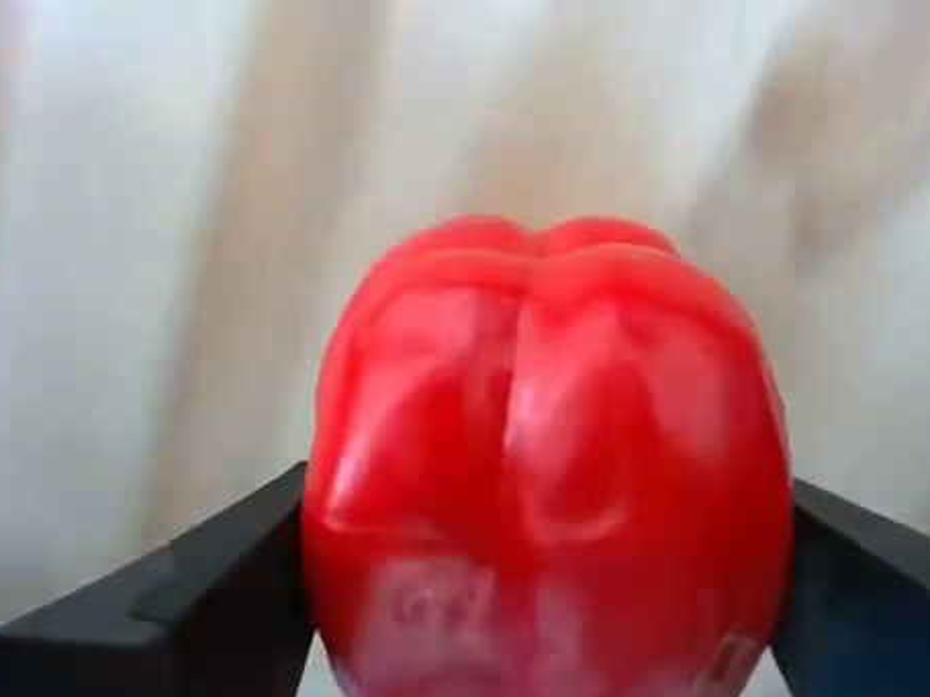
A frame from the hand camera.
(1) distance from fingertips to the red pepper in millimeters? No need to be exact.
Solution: 40 mm
